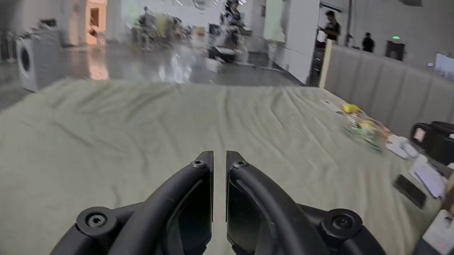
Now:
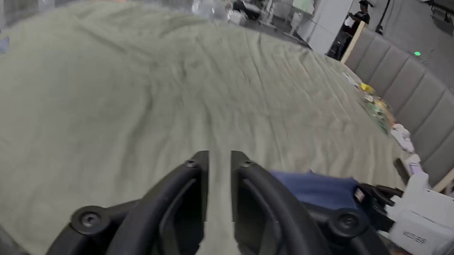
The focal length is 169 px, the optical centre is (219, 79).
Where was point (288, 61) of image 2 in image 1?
[258, 114]
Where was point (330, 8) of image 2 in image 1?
[300, 30]
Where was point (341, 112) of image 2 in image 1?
[320, 156]
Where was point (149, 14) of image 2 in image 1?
[116, 94]
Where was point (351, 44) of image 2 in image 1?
[325, 66]
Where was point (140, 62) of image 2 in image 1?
[106, 159]
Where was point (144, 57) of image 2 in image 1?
[109, 152]
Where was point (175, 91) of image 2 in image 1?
[137, 187]
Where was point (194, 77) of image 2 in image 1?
[155, 167]
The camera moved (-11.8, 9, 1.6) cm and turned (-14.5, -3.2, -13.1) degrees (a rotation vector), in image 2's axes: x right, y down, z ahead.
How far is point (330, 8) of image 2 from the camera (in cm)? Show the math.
Match in image 1: (300, 30)
Lens distortion: too large to triangulate
Depth ≈ 266.4 cm
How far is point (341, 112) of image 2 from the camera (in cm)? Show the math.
Match in image 1: (320, 156)
Lens distortion: too large to triangulate
Depth ≈ 48.6 cm
